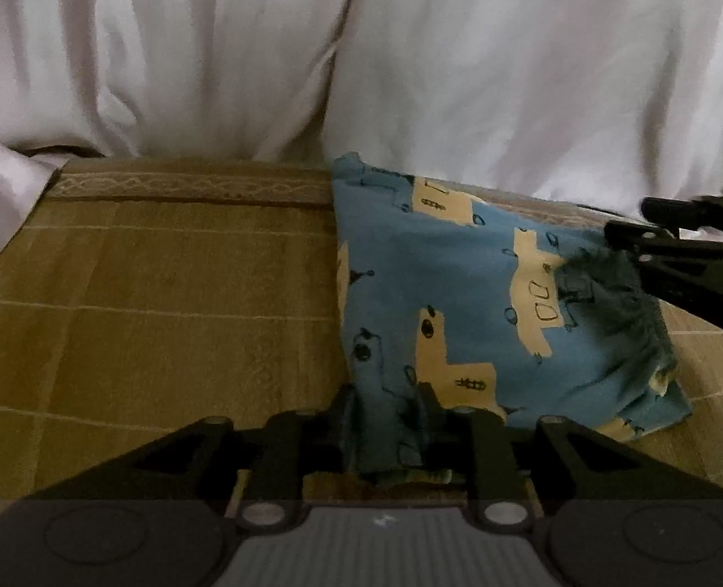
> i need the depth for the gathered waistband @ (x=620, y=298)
23.2 cm.
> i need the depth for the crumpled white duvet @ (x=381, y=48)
25.2 cm.
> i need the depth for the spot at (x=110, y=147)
27.5 cm.
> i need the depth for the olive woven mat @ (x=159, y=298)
20.7 cm.
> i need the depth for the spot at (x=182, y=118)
28.5 cm.
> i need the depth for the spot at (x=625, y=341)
21.5 cm.
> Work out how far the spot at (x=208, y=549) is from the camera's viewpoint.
4.8 cm.
